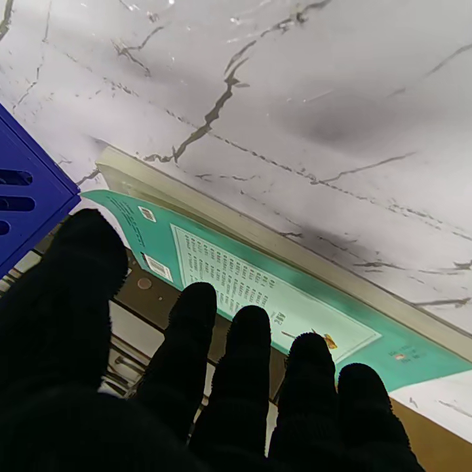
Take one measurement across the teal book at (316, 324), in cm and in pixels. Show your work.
Physical size ≈ 20.6 cm
Opposite edges: (119, 222), (425, 380)
Apparent size = √((425 − 119)² + (380 − 222)²) = 344 px
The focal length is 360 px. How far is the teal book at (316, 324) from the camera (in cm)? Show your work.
Depth = focal length × physical size / apparent size = 360 × 20.6 / 344 = 21.6 cm
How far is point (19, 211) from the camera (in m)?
0.25
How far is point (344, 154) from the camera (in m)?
0.12
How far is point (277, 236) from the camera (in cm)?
17.5
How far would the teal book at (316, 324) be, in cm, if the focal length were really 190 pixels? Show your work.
Depth = focal length × physical size / apparent size = 190 × 20.6 / 344 = 11.4 cm
